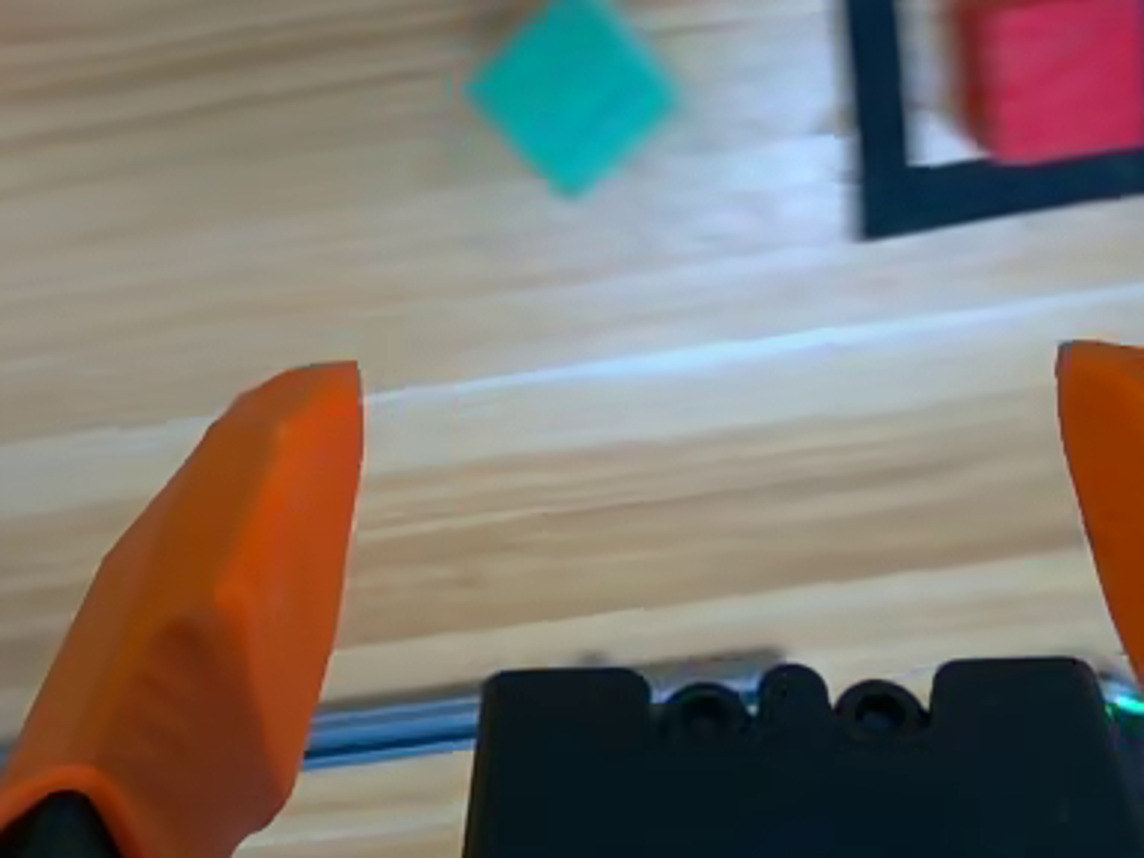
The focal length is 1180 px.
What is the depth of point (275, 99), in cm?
33.7
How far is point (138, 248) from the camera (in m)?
0.352
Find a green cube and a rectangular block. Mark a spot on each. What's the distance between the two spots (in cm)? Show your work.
Green cube: pixel (573, 84), depth: about 29.6 cm
Rectangular block: pixel (1068, 72), depth: about 29.6 cm
Offset across the image: about 12.5 cm
Depth offset = 29.6 - 29.6 = 0.0 cm
Total distance = sqrt(offset across the image^2 + depth offset^2) = sqrt(12.5^2 + 0.0^2) = 12.5 cm
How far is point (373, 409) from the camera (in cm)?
37.2
